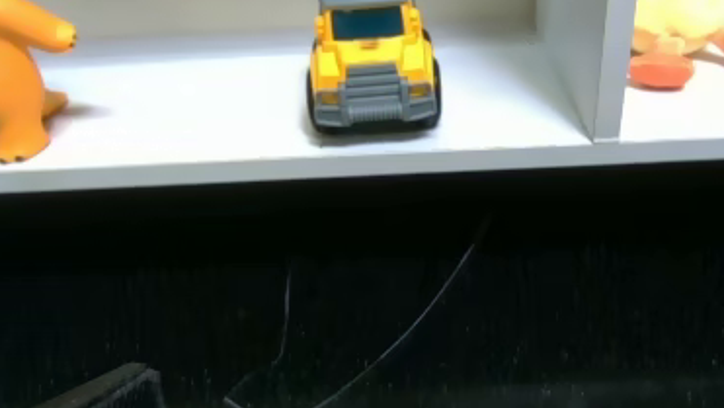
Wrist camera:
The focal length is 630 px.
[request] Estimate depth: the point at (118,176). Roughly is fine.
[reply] The camera is 31 centimeters from the point at (118,176).
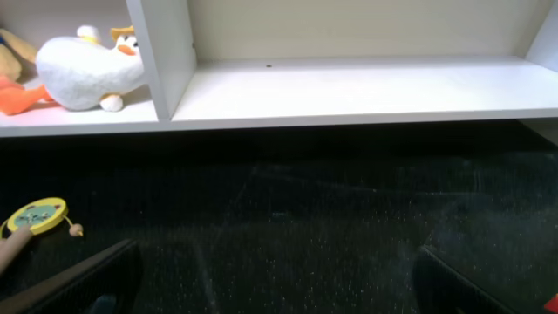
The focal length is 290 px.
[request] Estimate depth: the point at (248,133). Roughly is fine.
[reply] The camera is 45 centimeters from the point at (248,133).
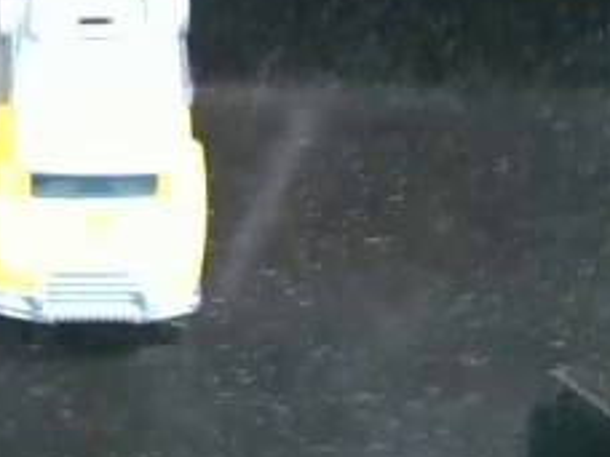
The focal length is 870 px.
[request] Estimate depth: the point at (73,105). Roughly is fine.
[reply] The camera is 20 centimeters from the point at (73,105).
